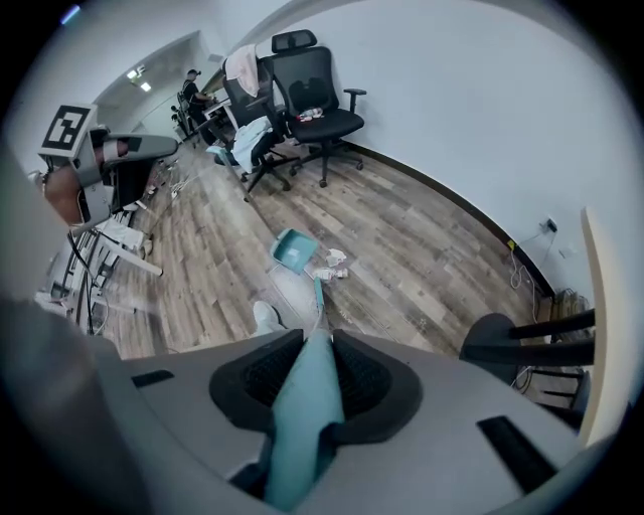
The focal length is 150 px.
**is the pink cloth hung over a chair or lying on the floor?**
Hung over a chair.

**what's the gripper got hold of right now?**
It's holding a long teal handle between its black jaws.

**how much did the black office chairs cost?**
Can't tell from a photo.

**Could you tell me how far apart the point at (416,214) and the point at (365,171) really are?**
60.9cm

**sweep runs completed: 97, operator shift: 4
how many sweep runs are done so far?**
97 sweep runs

